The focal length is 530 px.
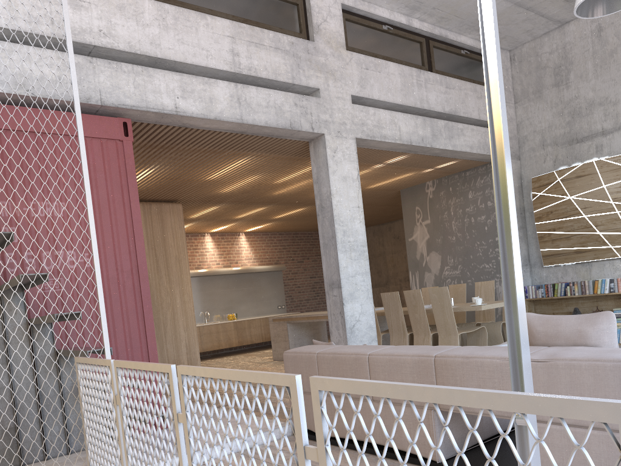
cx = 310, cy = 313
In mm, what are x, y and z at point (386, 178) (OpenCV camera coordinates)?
(1401, -2485, 9788)

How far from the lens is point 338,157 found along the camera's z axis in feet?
22.2

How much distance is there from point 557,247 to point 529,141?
6.31 feet

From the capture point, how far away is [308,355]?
4.53 meters

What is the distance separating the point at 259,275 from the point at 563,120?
8489 millimetres

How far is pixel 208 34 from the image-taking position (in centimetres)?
572

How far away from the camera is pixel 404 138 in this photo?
7545mm

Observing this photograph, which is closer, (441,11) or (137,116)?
(137,116)

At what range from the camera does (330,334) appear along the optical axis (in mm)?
6970

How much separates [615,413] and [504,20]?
29.4ft

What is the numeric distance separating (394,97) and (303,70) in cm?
159

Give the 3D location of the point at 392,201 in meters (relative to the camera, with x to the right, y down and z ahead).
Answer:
(1.92, -2.62, 12.50)

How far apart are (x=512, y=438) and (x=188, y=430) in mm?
2565

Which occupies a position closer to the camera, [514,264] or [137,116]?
[514,264]

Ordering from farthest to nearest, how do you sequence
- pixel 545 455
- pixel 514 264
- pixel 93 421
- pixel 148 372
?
pixel 93 421 → pixel 545 455 → pixel 148 372 → pixel 514 264

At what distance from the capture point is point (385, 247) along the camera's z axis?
1653 centimetres

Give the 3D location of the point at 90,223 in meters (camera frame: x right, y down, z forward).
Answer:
(-1.63, -0.66, 3.93)

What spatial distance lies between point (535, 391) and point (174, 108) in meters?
4.43

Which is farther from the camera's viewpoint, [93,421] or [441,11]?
[441,11]

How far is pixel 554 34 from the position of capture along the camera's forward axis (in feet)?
28.4

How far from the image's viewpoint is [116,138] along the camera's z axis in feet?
16.9

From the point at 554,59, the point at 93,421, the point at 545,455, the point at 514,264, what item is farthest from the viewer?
the point at 554,59

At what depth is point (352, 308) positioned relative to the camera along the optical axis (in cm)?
680
